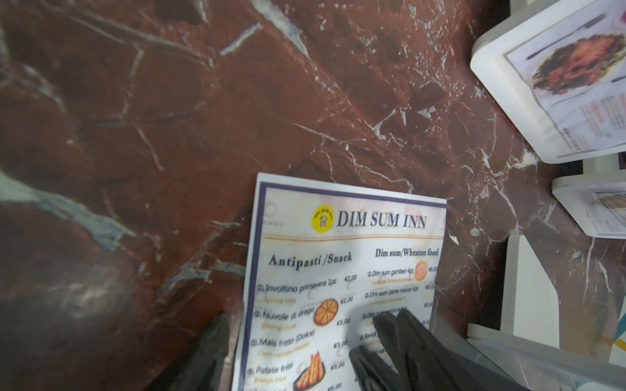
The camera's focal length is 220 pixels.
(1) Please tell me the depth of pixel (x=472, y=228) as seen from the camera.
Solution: The camera is 180 millimeters from pixel (x=472, y=228).
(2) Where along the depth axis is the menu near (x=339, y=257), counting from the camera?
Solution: It's roughly 120 millimeters from the lens.
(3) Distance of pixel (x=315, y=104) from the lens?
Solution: It's 108 millimeters away.
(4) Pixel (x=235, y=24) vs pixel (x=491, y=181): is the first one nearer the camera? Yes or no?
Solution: Yes.
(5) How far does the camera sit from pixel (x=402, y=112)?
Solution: It's roughly 134 millimeters from the lens.
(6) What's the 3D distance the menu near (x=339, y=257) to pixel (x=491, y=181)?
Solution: Somewhere around 159 millimeters.
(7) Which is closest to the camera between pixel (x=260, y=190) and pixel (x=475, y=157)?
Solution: Pixel (x=260, y=190) is closest.
